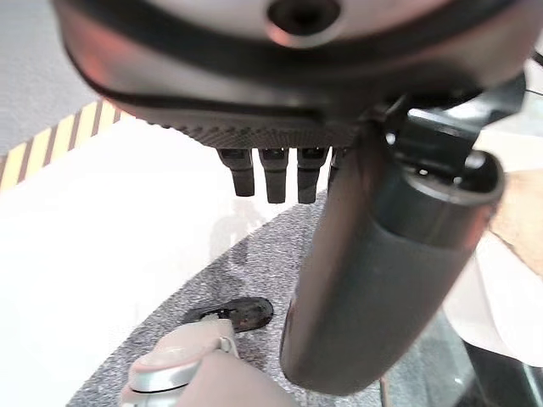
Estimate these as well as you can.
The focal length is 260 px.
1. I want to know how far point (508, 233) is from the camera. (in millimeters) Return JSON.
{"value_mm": 333}
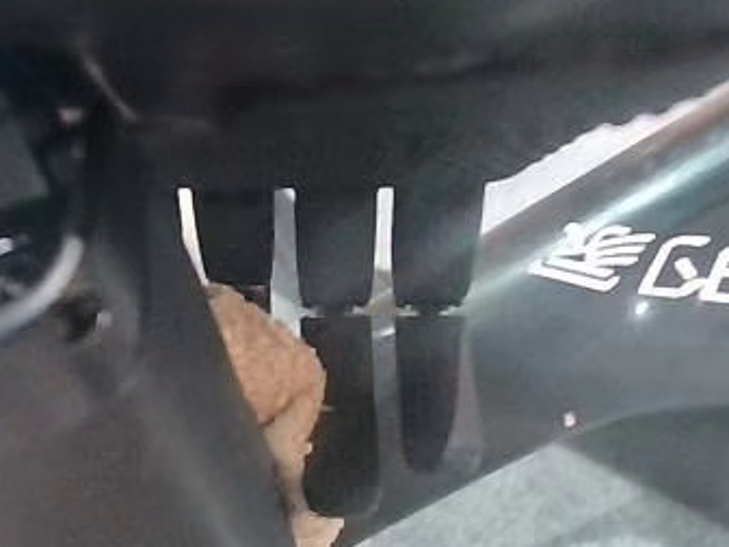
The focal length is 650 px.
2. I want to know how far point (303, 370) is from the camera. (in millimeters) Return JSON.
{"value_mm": 97}
